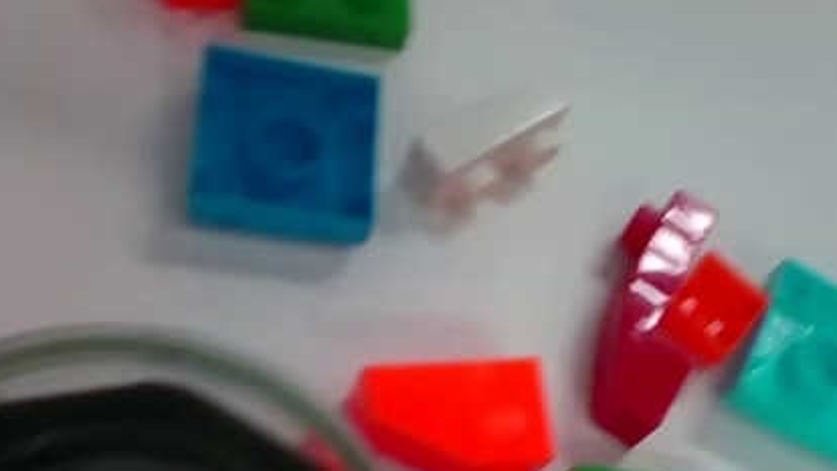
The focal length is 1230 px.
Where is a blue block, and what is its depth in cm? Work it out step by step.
Position in the image: (284, 146)
Opposite edges: (194, 134), (374, 157)
Apparent size = sqrt((374 - 194)**2 + (157 - 134)**2) = 181 px
Physical size ~ 3.2 cm
Distance = focal length * physical size / apparent size = 1230 * 3.2 / 181 = 21.7 cm
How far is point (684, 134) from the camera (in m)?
0.26
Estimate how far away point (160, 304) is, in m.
0.22
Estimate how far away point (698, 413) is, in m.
0.24
